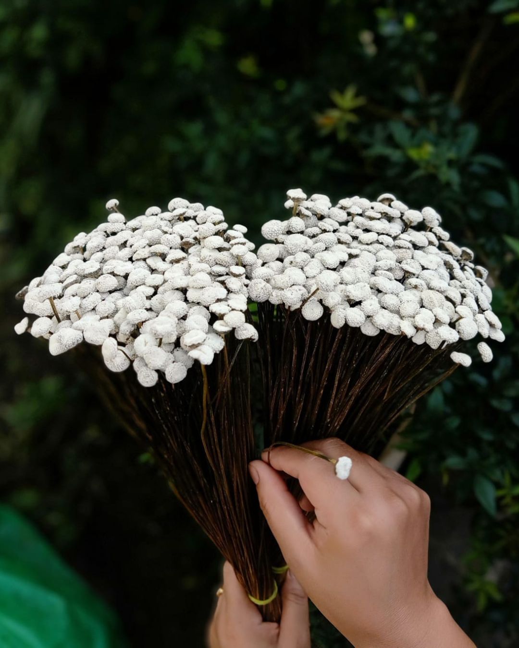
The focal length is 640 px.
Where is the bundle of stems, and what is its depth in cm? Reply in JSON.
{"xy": [203, 453], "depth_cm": 42.2}
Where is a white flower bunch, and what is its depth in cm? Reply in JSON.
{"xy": [376, 270], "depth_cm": 38.3}
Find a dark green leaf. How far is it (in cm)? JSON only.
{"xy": [485, 493], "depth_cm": 46.2}
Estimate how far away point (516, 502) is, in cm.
51.1
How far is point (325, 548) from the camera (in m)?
0.38
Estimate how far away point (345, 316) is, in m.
0.36
